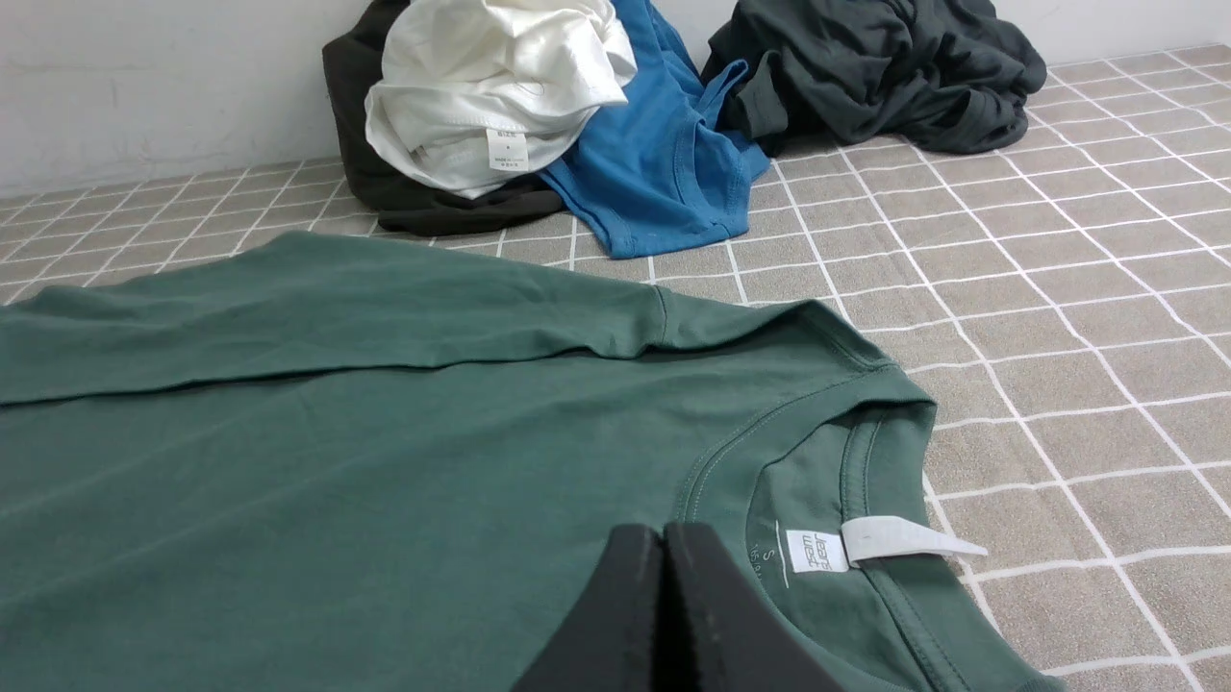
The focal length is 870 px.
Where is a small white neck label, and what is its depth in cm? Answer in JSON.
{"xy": [818, 556], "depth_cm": 31.7}
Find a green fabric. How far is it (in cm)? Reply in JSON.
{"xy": [343, 429], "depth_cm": 41.7}
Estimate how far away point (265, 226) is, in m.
0.644
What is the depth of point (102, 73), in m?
0.731
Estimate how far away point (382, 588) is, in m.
0.331
